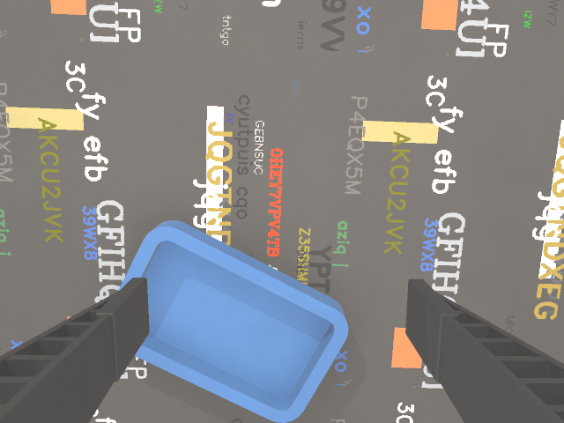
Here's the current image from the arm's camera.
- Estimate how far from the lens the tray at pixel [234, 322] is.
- About 24.6 centimeters.
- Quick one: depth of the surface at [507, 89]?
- About 22.7 centimeters.
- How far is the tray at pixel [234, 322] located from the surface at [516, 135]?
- About 17.9 centimeters.
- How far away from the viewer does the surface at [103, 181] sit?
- About 23.4 centimeters.
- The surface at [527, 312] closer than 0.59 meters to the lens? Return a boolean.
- True
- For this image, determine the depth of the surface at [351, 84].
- About 22.6 centimeters.
